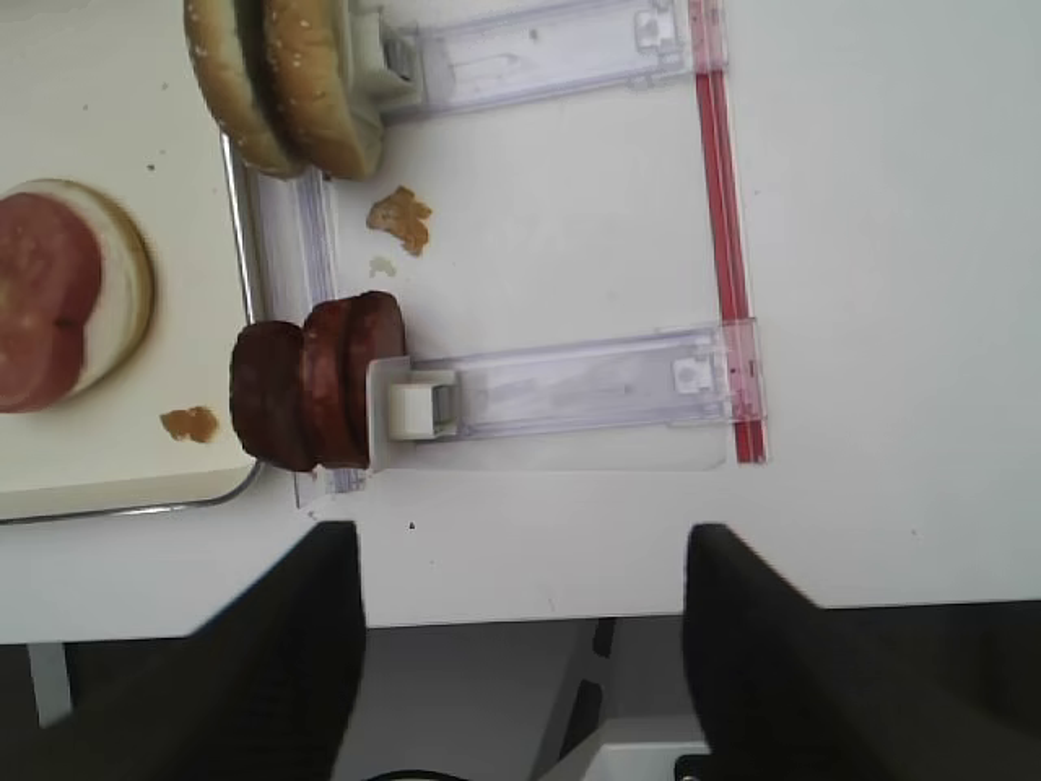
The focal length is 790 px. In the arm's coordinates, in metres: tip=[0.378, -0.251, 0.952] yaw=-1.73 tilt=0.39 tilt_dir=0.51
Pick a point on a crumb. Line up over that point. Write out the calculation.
Crumb: at (399, 215)
Where the gripper would land: (645, 416)
Offset right in the picture ≈ -0.099 m
Offset up in the picture ≈ 0.078 m
Picture right, in the arm's axes = (cos(yaw), sin(yaw)) = (cos(-1.73), sin(-1.73)) = (-0.159, -0.987)
Picture up, in the arm's axes = (-sin(yaw), cos(yaw)) = (0.987, -0.159)
Move = offset right * picture right + offset up * picture up = -0.099 * (-0.159, -0.987) + 0.078 * (0.987, -0.159) = (0.093, 0.085) m
Target = tip + move = (0.378, -0.251) + (0.093, 0.085) = (0.471, -0.166) m
Distance to move = sqrt(0.093^2 + 0.085^2) = 0.126 m
Lined up already (within 0.02 m)? 0.126 >= 0.02, so no
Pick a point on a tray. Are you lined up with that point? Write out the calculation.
Tray: at (103, 104)
Where the gripper would land: (645, 416)
Offset right in the picture ≈ -0.230 m
Offset up in the picture ≈ 0.126 m
Picture right, in the arm's axes = (cos(yaw), sin(yaw)) = (cos(-1.73), sin(-1.73)) = (-0.159, -0.987)
Picture up, in the arm's axes = (-sin(yaw), cos(yaw)) = (0.987, -0.159)
Move = offset right * picture right + offset up * picture up = -0.230 * (-0.159, -0.987) + 0.126 * (0.987, -0.159) = (0.161, 0.207) m
Target = tip + move = (0.378, -0.251) + (0.161, 0.207) = (0.539, -0.044) m
Distance to move = sqrt(0.161^2 + 0.207^2) = 0.262 m
Lined up (within 0.02 m)? 0.262 >= 0.02, so no
